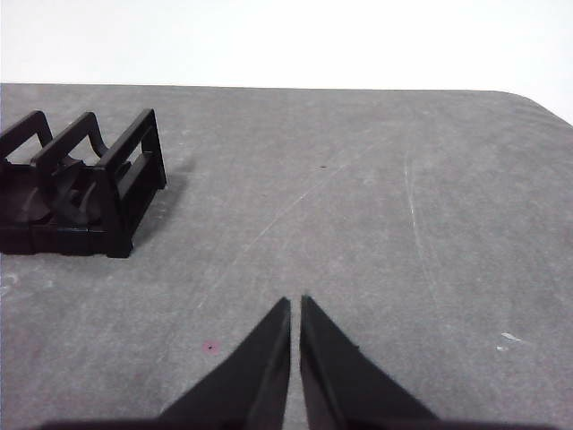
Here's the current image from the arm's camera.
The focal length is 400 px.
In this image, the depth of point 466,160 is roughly 0.472 meters.
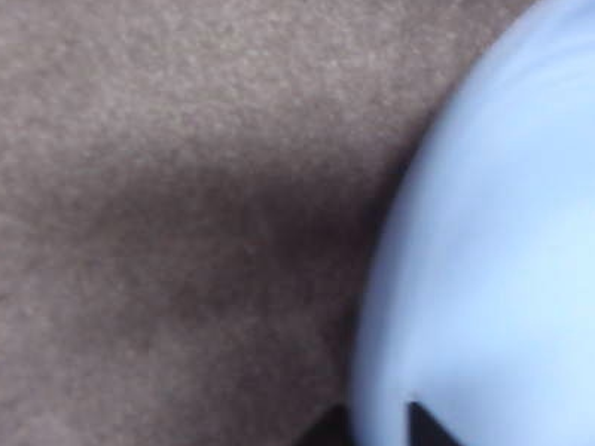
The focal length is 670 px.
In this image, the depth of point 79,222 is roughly 0.127 meters.
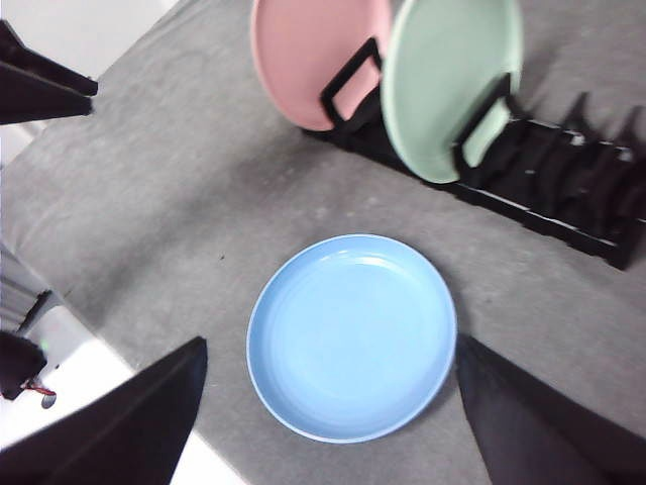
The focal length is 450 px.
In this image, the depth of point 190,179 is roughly 0.621 meters.
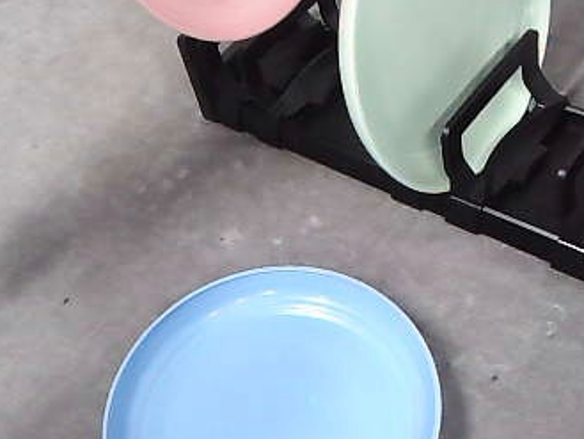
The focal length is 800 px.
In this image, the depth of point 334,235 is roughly 0.560 meters.
